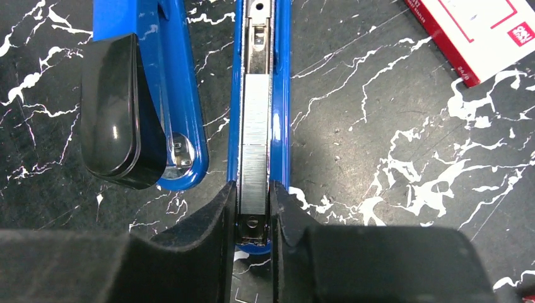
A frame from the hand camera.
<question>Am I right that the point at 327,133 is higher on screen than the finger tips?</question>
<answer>yes</answer>
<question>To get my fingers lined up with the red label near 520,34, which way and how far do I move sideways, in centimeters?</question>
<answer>right: 13.4</answer>
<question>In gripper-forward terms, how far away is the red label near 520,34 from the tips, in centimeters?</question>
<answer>4.8</answer>
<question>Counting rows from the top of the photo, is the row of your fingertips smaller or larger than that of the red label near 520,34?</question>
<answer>larger</answer>
